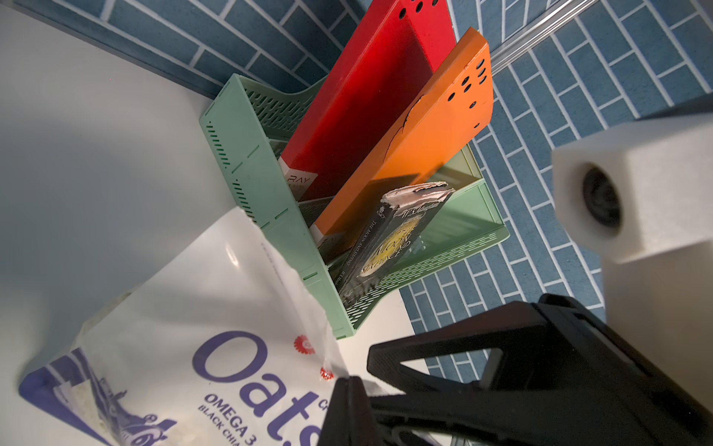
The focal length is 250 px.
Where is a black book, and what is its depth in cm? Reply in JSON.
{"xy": [409, 206], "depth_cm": 24.7}
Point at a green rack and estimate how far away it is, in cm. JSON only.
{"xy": [251, 115], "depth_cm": 29.0}
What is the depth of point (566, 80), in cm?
52.3
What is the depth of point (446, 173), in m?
0.44
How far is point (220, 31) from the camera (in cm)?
31.0
